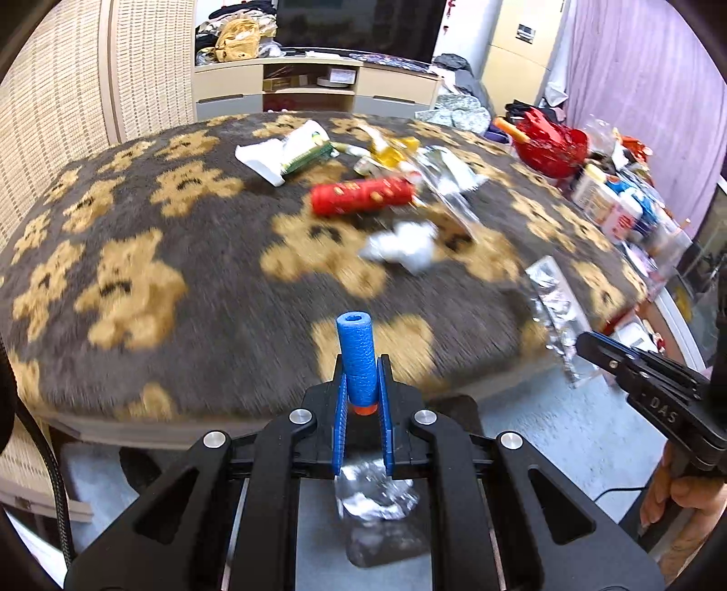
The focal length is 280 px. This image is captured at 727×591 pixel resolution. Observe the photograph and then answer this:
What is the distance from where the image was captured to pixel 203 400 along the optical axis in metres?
0.140

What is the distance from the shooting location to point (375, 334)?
7.22 inches

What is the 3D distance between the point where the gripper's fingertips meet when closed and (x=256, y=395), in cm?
7.1

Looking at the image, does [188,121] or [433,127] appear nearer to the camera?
[433,127]

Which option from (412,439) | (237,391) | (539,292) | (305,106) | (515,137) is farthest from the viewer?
(305,106)

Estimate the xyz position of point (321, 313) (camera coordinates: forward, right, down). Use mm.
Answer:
(187, -29, 14)

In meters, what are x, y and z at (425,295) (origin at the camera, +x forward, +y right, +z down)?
(0.211, 0.046, 0.002)

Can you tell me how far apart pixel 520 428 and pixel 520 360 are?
0.477 m

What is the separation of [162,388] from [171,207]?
0.198m

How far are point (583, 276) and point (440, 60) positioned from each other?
6.265 feet

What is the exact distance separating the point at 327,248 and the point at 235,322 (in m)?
0.097

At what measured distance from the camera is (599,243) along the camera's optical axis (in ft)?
1.150

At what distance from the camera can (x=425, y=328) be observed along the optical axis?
0.192m

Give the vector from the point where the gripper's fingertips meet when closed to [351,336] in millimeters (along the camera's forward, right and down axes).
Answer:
(-32, -5, -19)

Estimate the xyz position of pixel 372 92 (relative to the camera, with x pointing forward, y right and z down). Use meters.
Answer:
(1.262, 0.044, -1.107)

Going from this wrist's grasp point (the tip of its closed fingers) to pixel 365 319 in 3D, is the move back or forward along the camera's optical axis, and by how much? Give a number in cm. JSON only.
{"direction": "back", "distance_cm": 3.0}

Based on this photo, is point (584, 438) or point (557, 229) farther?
point (584, 438)

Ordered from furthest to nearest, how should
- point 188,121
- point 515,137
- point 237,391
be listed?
point 188,121, point 515,137, point 237,391

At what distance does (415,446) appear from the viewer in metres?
0.067

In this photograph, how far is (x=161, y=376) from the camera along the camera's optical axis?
13.6 cm

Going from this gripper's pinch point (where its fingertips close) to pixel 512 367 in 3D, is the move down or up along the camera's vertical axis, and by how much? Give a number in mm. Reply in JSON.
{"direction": "down", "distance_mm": 31}

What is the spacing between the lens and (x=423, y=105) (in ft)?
4.497

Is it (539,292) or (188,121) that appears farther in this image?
(188,121)

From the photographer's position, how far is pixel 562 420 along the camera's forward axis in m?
0.551

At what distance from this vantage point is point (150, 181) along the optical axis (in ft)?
0.867

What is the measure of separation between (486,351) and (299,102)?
1634 millimetres
